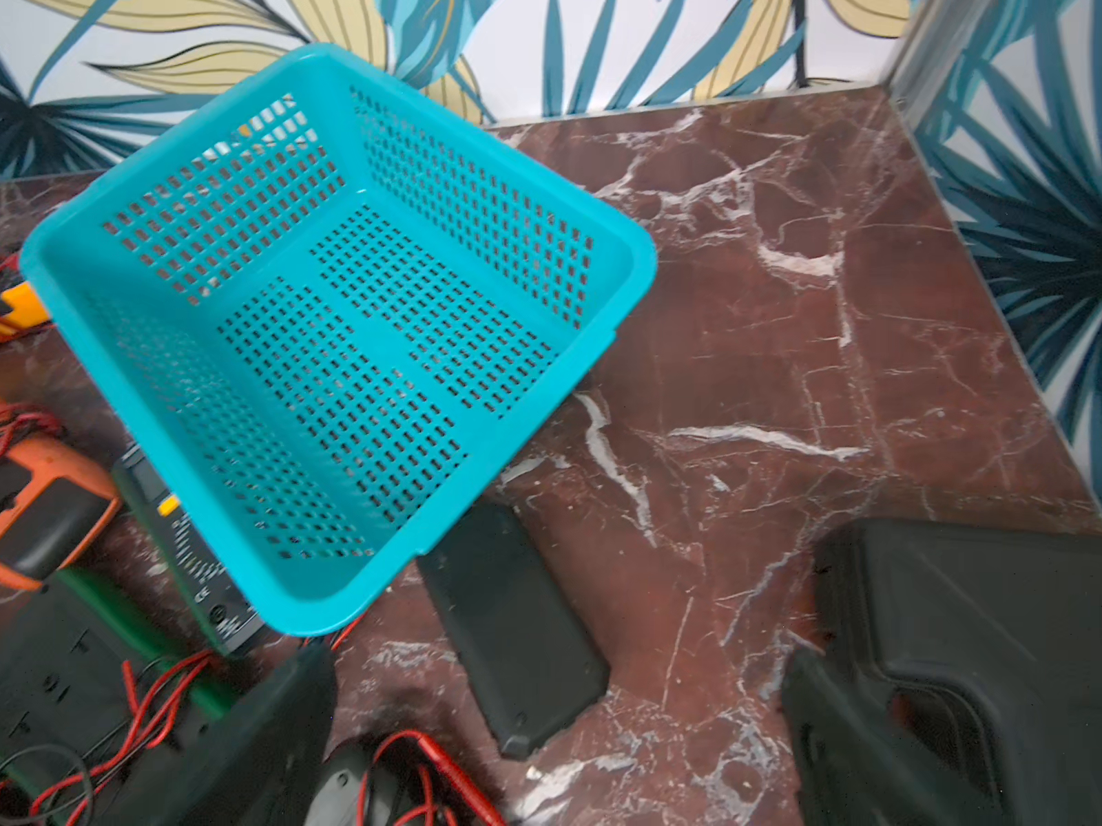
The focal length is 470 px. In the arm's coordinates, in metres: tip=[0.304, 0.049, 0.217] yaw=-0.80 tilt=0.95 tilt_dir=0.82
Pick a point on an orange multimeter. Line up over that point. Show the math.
Orange multimeter: at (17, 506)
Spot straight below the gripper: (574, 669)
Offset right in the image ~ -0.360 m
Offset up in the image ~ 0.085 m
Image right, in the arm's axes = (cos(yaw), sin(yaw)) = (cos(-0.80), sin(-0.80)) = (0.697, -0.717)
Image up, in the arm's axes = (-sin(yaw), cos(yaw)) = (0.717, 0.697)
Move = offset right * image right + offset up * image up = -0.360 * (0.697, -0.717) + 0.085 * (0.717, 0.697) = (-0.190, 0.317) m
Target = tip + move = (0.304, 0.049) + (-0.190, 0.317) = (0.114, 0.366) m
Length of the move = sqrt((-0.190)**2 + 0.317**2) = 0.370 m
Lined up to begin with (within 0.02 m)? 0.370 >= 0.02, so no
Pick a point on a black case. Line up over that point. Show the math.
Black case: at (531, 658)
Spot straight below the gripper: (574, 669)
Offset right in the image ~ -0.022 m
Offset up in the image ~ 0.005 m
Image right, in the arm's axes = (cos(yaw), sin(yaw)) = (cos(-0.80), sin(-0.80)) = (0.697, -0.717)
Image up, in the arm's axes = (-sin(yaw), cos(yaw)) = (0.717, 0.697)
Move = offset right * image right + offset up * image up = -0.022 * (0.697, -0.717) + 0.005 * (0.717, 0.697) = (-0.012, 0.019) m
Target = tip + move = (0.304, 0.049) + (-0.012, 0.019) = (0.292, 0.068) m
Length of the move = sqrt((-0.012)**2 + 0.019**2) = 0.022 m
Lined up to begin with (within 0.02 m)? 0.022 >= 0.02, so no
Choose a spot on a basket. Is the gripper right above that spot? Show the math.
Basket: at (334, 294)
Spot straight below the gripper: (574, 669)
Offset right in the image ~ -0.202 m
Offset up in the image ~ 0.266 m
Image right, in the arm's axes = (cos(yaw), sin(yaw)) = (cos(-0.80), sin(-0.80)) = (0.697, -0.717)
Image up, in the arm's axes = (-sin(yaw), cos(yaw)) = (0.717, 0.697)
Move = offset right * image right + offset up * image up = -0.202 * (0.697, -0.717) + 0.266 * (0.717, 0.697) = (0.050, 0.330) m
Target = tip + move = (0.304, 0.049) + (0.050, 0.330) = (0.354, 0.379) m
Length of the move = sqrt(0.050**2 + 0.330**2) = 0.334 m
Lined up (within 0.02 m)? 0.334 >= 0.02, so no
